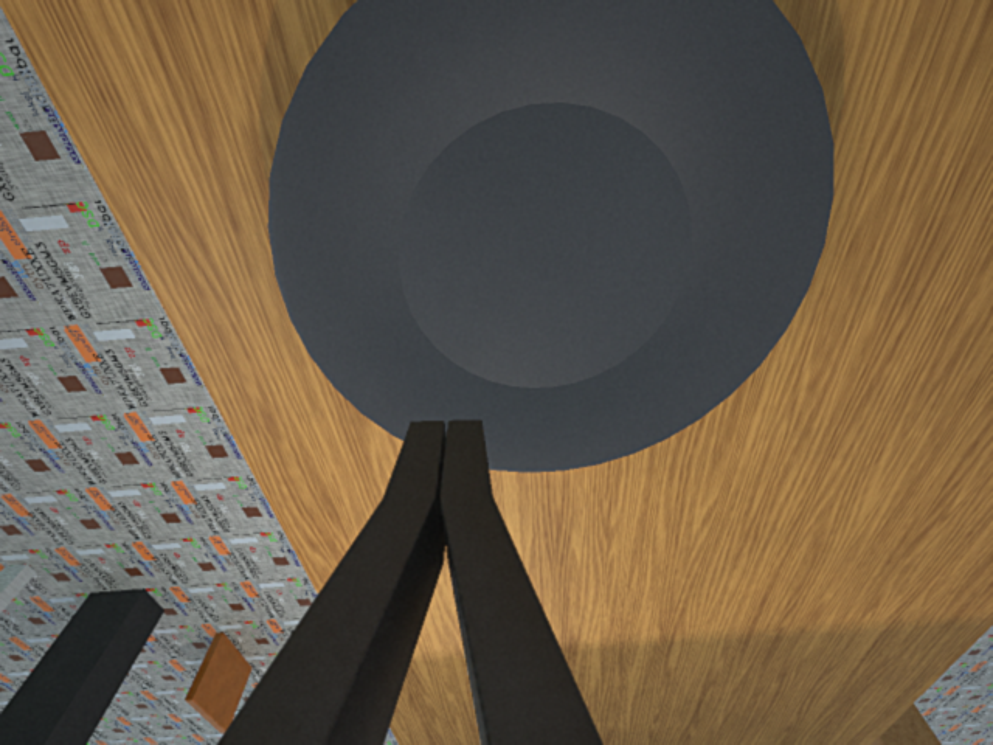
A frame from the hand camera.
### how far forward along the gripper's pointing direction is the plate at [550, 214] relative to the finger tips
Roughly 11.9 centimeters.

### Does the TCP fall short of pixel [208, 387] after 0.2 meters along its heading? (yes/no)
No

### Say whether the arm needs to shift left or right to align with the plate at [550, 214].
I'd say right.

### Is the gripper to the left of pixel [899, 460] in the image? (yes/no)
Yes

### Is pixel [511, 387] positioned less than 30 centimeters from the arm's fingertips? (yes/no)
Yes

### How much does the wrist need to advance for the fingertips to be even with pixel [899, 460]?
Something like 12.7 centimeters.

